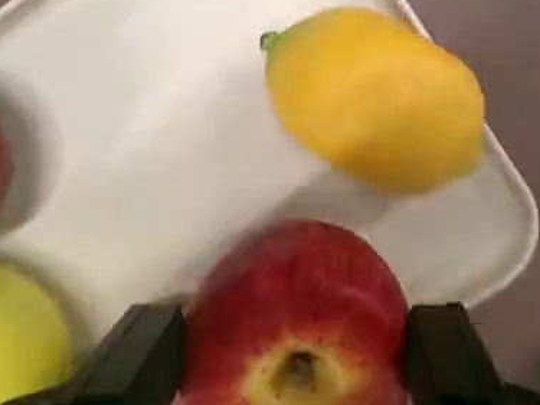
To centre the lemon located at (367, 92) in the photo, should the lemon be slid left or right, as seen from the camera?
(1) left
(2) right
1
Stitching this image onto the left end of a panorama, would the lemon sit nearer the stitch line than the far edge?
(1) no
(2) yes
2
